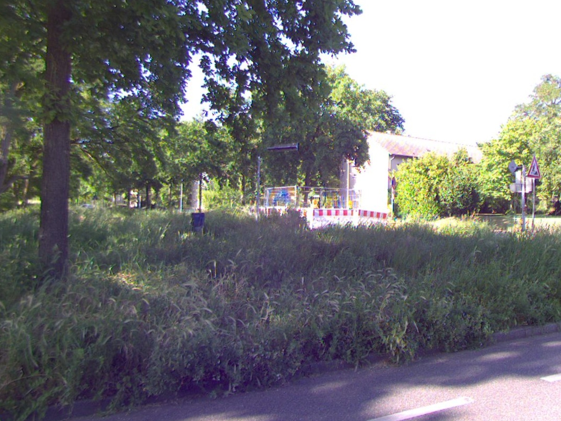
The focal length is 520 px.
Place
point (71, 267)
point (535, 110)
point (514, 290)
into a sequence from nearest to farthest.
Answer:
1. point (514, 290)
2. point (71, 267)
3. point (535, 110)

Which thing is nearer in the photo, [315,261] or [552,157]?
[315,261]

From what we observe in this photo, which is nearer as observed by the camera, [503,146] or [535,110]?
[503,146]

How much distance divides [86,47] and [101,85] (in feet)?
8.65

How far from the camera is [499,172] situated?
38.4 meters

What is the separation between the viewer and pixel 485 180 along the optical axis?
39.8 meters

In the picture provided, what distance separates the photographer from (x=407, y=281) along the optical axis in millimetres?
6509

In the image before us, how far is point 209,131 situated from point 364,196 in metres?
53.4

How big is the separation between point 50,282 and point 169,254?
10.9 feet

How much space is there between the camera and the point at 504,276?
709 centimetres

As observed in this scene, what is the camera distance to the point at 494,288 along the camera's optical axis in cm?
619

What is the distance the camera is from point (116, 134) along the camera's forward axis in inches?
1257

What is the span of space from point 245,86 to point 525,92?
5733 cm

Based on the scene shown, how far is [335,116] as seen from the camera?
31.8 metres

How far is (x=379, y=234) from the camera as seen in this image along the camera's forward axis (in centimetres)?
880

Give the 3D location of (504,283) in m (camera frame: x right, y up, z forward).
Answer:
(2.70, -0.84, 6.03)

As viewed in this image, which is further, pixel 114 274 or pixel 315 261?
pixel 315 261

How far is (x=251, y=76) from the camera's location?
23.4ft

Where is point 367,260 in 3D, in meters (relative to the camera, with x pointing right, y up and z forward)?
(1.37, -0.75, 8.02)

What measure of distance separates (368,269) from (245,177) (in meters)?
31.9

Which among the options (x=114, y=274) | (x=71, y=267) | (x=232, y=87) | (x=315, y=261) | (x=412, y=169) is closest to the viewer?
(x=114, y=274)

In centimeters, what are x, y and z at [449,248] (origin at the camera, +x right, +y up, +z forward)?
(296, -64, 886)

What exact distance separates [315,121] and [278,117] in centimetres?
2567
